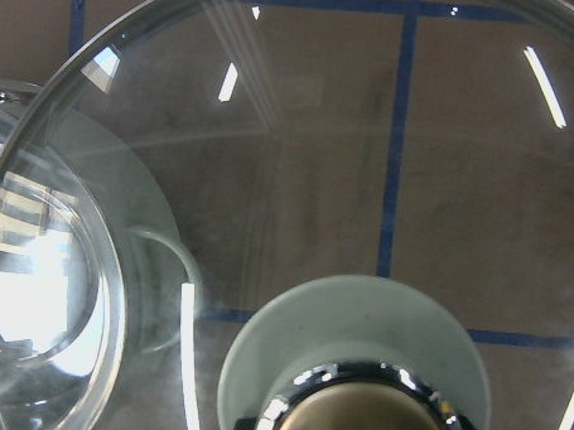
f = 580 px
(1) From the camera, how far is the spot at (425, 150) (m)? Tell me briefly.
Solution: The camera sees the spot at (425, 150) at a depth of 0.396 metres.
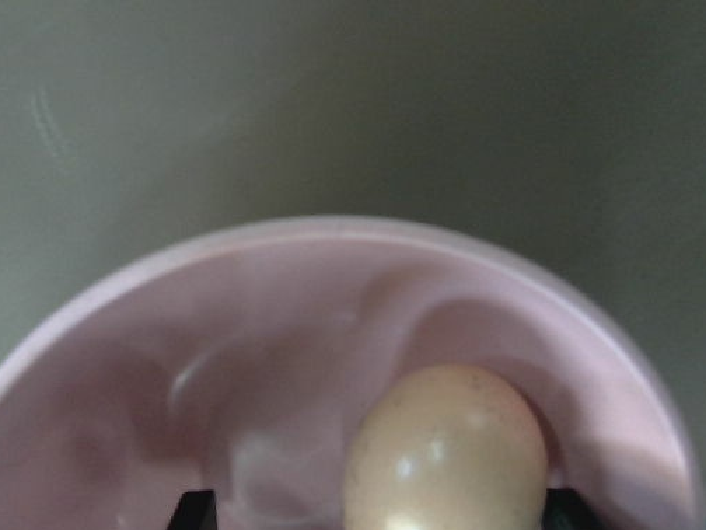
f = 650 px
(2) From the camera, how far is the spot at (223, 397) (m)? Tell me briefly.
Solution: The camera sees the spot at (223, 397) at a depth of 0.150 metres.
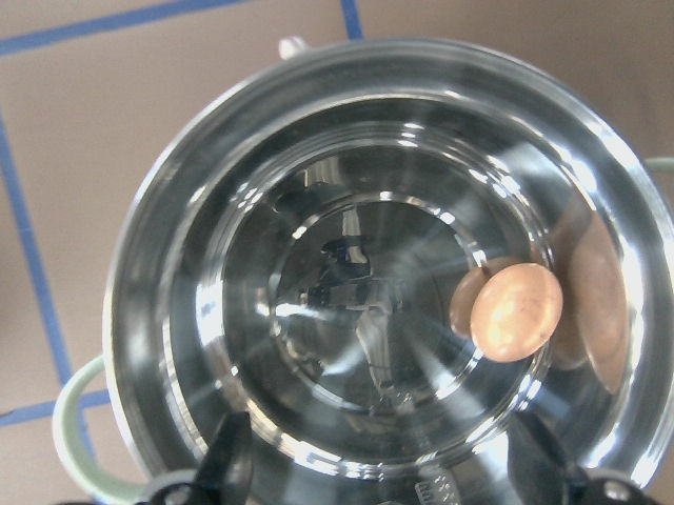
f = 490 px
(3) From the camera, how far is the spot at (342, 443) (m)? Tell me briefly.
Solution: The camera sees the spot at (342, 443) at a depth of 0.284 metres.
